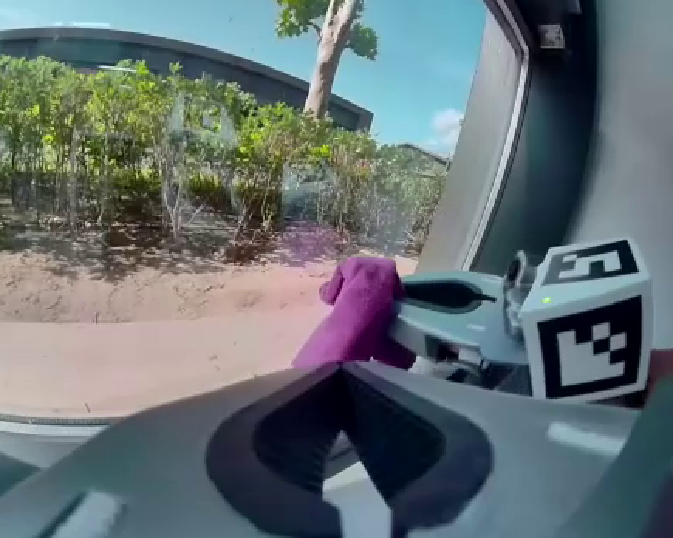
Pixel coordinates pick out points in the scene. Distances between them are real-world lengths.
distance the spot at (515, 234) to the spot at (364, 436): 366 mm
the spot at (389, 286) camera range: 171 mm
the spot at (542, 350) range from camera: 90 mm
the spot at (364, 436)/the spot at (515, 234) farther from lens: the spot at (515, 234)
